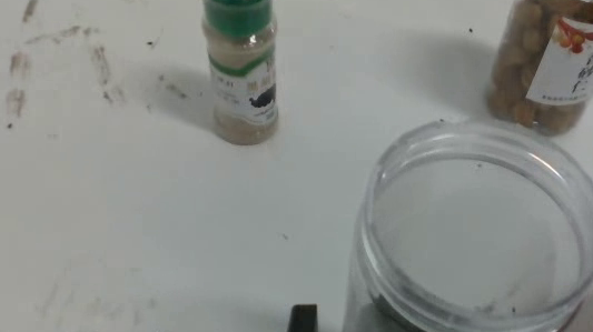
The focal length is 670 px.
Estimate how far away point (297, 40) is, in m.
0.442
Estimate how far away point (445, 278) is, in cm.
16.5
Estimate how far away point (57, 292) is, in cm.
33.7
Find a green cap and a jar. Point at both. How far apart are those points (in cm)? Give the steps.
Green cap: at (237, 14), depth ≈ 31.9 cm
Jar: at (487, 221), depth ≈ 17.3 cm
Gap across the image ≈ 13.7 cm
Depth gap = 31.9 - 17.3 = 14.6 cm
Distance = √(gap across the image² + depth gap²) = √(13.7² + 14.6²) = 20.0 cm
